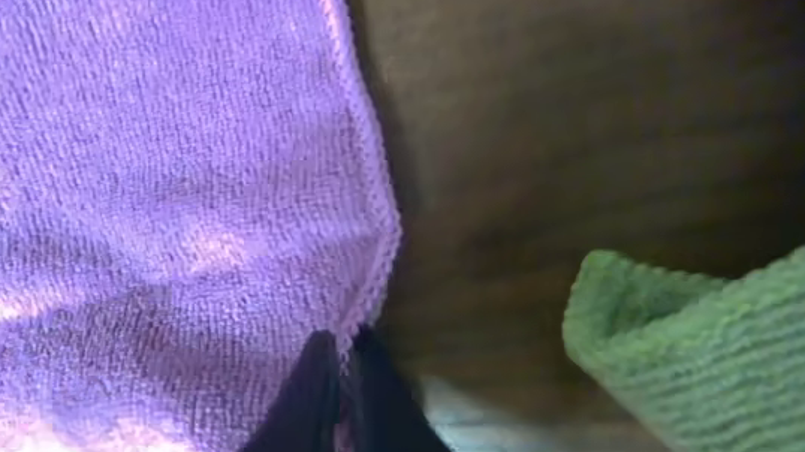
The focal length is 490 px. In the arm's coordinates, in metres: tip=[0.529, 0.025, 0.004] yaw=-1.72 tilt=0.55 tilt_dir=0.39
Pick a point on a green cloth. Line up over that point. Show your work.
Green cloth: at (693, 341)
Going straight down, the gripper lands at: (344, 355)
Error right in the image ≈ 0.057 m
Error up in the image ≈ 0.012 m
Image right, in the arm's axes = (cos(yaw), sin(yaw)) = (cos(-1.72), sin(-1.72)) = (-0.149, -0.989)
Image up, in the arm's axes = (-sin(yaw), cos(yaw)) = (0.989, -0.149)
Move = error right × image right + error up × image up = 0.057 × (-0.149, -0.989) + 0.012 × (0.989, -0.149) = (0.003, -0.058) m
Target = tip + move = (0.529, 0.025) + (0.003, -0.058) = (0.532, -0.033) m
Distance to move = √(0.003² + (-0.058)²) = 0.058 m
Already lined up (within 0.02 m)? 0.058 ≥ 0.02, so no
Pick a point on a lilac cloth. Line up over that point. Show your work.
Lilac cloth: at (132, 222)
Going straight down, the gripper lands at: (344, 355)
Error right in the image ≈ -0.054 m
Error up in the image ≈ 0.026 m
Image right, in the arm's axes = (cos(yaw), sin(yaw)) = (cos(-1.72), sin(-1.72)) = (-0.149, -0.989)
Image up, in the arm's axes = (-sin(yaw), cos(yaw)) = (0.989, -0.149)
Move = error right × image right + error up × image up = -0.054 × (-0.149, -0.989) + 0.026 × (0.989, -0.149) = (0.034, 0.050) m
Target = tip + move = (0.529, 0.025) + (0.034, 0.050) = (0.563, 0.075) m
Distance to move = √(0.034² + 0.050²) = 0.060 m
Already lined up (within 0.02 m)? 0.060 ≥ 0.02, so no
